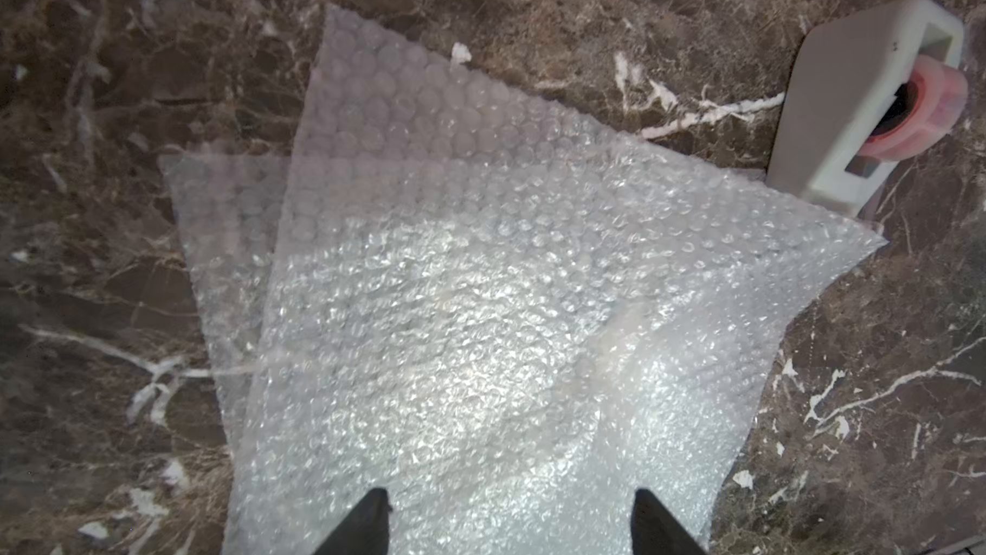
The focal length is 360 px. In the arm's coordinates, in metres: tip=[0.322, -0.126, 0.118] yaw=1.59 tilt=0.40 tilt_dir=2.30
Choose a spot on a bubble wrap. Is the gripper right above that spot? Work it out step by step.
Bubble wrap: pixel (479, 314)
Spot straight below the gripper: (448, 360)
Error right in the image ≈ 0.017 m
Error up in the image ≈ 0.023 m
Image right, in the arm's axes = (cos(yaw), sin(yaw)) = (cos(1.59), sin(1.59)) = (-0.019, 1.000)
Image up, in the arm's axes = (-sin(yaw), cos(yaw)) = (-1.000, -0.019)
Move = error right × image right + error up × image up = 0.017 × (-0.019, 1.000) + 0.023 × (-1.000, -0.019) = (-0.023, 0.017) m
Goal = tip + move = (0.322, -0.126) + (-0.023, 0.017) = (0.299, -0.109) m
Distance to move = √((-0.023)² + 0.017²) = 0.029 m
Lined up (within 0.02 m)? 0.029 ≥ 0.02, so no
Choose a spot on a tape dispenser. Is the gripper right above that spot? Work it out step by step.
Tape dispenser: pixel (862, 106)
Spot straight below the gripper: (448, 360)
Error right in the image ≈ 0.212 m
Error up in the image ≈ 0.120 m
Image right, in the arm's axes = (cos(yaw), sin(yaw)) = (cos(1.59), sin(1.59)) = (-0.019, 1.000)
Image up, in the arm's axes = (-sin(yaw), cos(yaw)) = (-1.000, -0.019)
Move = error right × image right + error up × image up = 0.212 × (-0.019, 1.000) + 0.120 × (-1.000, -0.019) = (-0.124, 0.210) m
Goal = tip + move = (0.322, -0.126) + (-0.124, 0.210) = (0.198, 0.084) m
Distance to move = √((-0.124)² + 0.210²) = 0.244 m
Lined up (within 0.02 m)? 0.244 ≥ 0.02, so no
